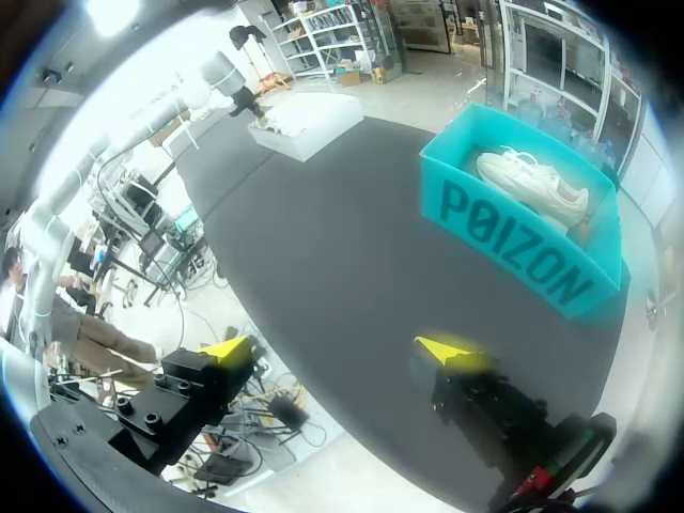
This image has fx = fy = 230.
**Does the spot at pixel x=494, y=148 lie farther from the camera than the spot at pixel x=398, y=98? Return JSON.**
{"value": false}

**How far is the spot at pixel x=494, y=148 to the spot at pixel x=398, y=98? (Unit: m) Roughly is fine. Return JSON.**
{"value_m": 2.49}

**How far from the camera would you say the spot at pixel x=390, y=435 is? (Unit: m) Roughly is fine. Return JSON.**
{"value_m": 0.28}

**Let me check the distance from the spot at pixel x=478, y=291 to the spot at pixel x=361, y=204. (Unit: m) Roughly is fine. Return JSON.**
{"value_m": 0.31}

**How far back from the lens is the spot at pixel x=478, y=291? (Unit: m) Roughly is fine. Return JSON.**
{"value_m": 0.34}

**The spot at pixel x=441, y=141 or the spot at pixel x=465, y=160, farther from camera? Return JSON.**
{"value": "spot at pixel x=465, y=160"}

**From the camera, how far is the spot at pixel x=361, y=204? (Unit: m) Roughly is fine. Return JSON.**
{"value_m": 0.51}

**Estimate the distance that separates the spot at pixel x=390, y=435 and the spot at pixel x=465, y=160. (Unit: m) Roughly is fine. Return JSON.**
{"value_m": 0.61}

